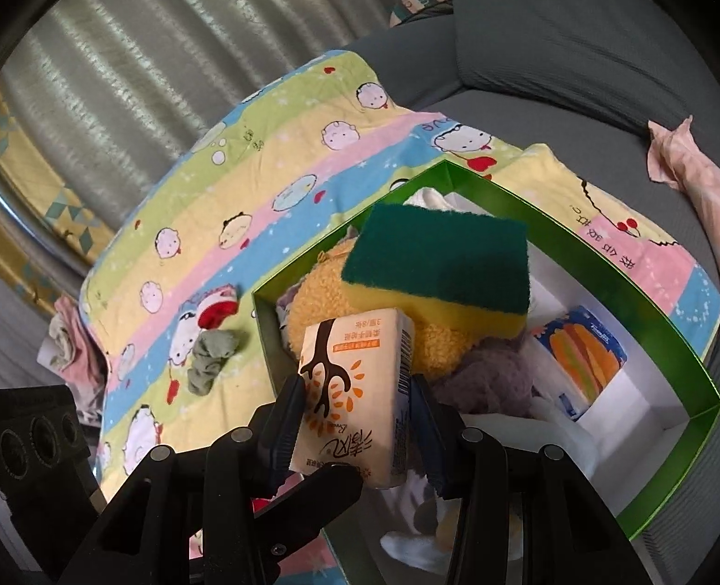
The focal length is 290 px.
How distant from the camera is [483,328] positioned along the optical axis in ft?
0.401

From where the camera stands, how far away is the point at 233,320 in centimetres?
36.6

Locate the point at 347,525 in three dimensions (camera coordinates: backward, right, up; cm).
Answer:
(-11.0, -0.6, -11.9)

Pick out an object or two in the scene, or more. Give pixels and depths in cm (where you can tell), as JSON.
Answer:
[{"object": "blue striped tissue pack", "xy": [584, 357], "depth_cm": 11.3}, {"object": "yellow-green sponge", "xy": [441, 269], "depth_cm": 12.8}, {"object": "box", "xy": [632, 290]}, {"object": "purple cloth", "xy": [492, 375], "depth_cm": 12.1}]

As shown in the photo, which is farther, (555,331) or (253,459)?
(555,331)

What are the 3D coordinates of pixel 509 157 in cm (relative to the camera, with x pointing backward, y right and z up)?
(-31.2, 19.9, 18.2)

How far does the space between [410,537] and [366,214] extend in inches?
8.43

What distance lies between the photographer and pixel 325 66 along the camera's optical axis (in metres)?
0.490

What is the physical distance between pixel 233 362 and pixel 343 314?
0.225m

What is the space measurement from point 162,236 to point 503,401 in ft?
2.279

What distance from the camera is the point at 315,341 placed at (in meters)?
0.131

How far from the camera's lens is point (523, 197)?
0.267 metres

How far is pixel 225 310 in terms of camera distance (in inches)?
14.57

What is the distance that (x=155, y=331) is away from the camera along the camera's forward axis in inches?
19.92

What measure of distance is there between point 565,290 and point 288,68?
1070 mm

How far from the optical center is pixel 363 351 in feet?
0.375

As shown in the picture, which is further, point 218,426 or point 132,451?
point 132,451

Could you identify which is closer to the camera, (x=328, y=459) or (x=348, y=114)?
(x=328, y=459)
